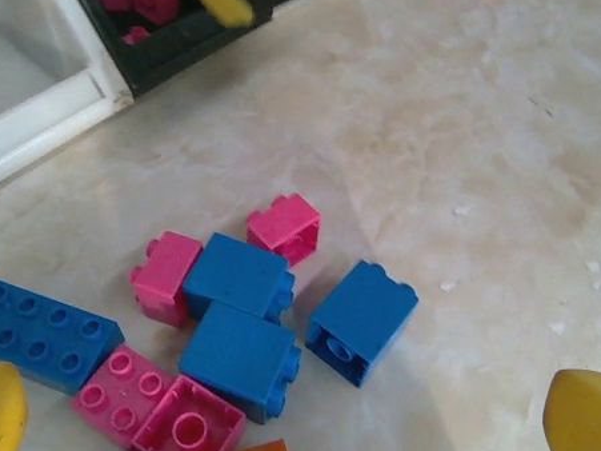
If the blue brick at (245,358) slides left in the image, does the sideways gap between it and the blue block at (56,342) get smaller?
=> Yes
Measuring horizontal pixel position from the image's left edge, is the blue block at (56,342) farther from that edge than the blue brick at (245,358)?
=> No
